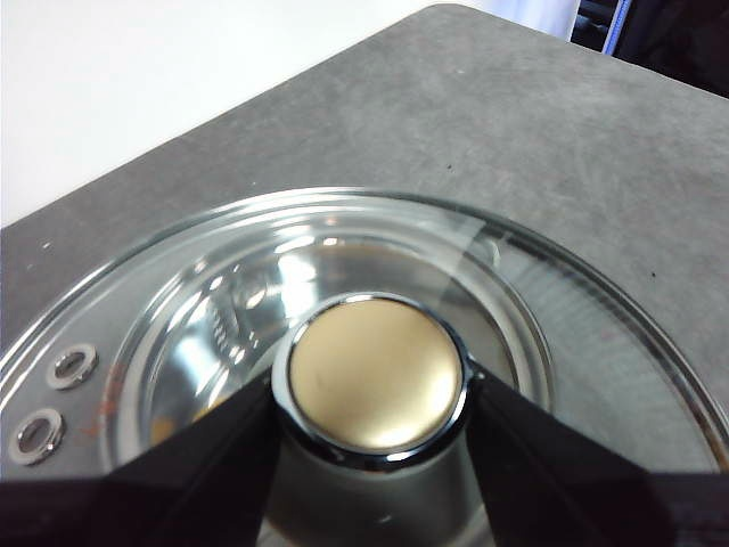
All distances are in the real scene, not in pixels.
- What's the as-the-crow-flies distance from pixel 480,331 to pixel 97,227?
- About 48.4 centimetres.
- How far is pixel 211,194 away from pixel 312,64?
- About 30.7 centimetres.
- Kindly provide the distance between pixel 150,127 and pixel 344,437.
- About 62.0 centimetres.
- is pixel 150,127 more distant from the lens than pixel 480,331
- Yes.
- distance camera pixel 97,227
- About 55.1 centimetres.
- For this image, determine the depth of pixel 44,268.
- About 51.5 centimetres.
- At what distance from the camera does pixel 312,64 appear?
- About 77.0 centimetres.
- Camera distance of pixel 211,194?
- About 57.9 centimetres.
